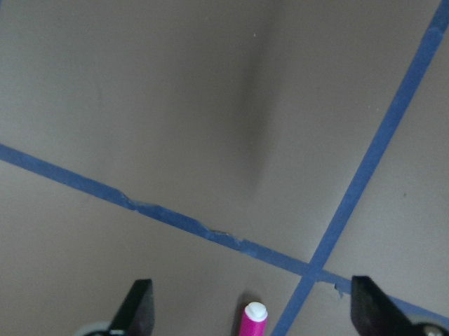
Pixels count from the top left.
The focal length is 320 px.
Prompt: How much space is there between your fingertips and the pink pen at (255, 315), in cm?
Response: 6.5

